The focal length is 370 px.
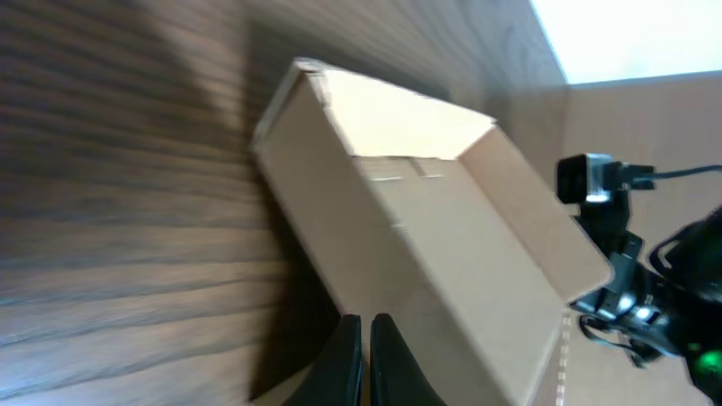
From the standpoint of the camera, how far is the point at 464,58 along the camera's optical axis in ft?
1.079

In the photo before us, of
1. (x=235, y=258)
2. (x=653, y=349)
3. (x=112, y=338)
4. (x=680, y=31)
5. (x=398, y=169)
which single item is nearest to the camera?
(x=112, y=338)

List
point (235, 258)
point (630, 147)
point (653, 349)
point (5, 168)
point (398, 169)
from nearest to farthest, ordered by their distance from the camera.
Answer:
point (5, 168) → point (235, 258) → point (398, 169) → point (653, 349) → point (630, 147)

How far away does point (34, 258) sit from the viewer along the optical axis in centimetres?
9.6

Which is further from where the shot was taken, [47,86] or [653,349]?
[653,349]

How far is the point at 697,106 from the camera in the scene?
75.3 cm

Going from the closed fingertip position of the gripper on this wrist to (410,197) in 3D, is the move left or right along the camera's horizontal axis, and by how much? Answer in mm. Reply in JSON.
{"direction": "right", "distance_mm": 27}

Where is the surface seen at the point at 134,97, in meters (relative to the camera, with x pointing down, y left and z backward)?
(-0.033, 0.071, -0.112)

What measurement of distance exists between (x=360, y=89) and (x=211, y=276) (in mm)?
94

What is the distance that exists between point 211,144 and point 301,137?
1.36 inches

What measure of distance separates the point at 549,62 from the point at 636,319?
0.559 metres

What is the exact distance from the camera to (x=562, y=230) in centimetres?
25.8

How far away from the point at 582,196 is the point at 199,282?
296 mm

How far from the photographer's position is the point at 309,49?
0.171 m

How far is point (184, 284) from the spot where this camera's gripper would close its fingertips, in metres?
0.072

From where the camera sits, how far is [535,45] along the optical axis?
57.5cm

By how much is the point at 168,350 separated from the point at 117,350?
0.056ft

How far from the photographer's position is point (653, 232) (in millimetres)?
771

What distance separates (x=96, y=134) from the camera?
0.105m

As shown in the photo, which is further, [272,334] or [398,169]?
[398,169]

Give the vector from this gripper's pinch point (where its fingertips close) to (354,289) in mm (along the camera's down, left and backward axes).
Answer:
(-4, 2, -34)

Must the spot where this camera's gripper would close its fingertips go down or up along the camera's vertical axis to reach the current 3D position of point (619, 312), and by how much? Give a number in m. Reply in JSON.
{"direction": "down", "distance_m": 0.049}

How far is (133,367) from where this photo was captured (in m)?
0.118

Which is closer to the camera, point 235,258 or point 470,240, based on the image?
point 235,258

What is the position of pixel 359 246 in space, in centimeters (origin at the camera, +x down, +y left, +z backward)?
(1.5, 0.2, -12.5)

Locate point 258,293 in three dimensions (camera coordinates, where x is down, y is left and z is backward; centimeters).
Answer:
(3.9, 4.6, -15.9)

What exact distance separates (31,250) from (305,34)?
0.131m
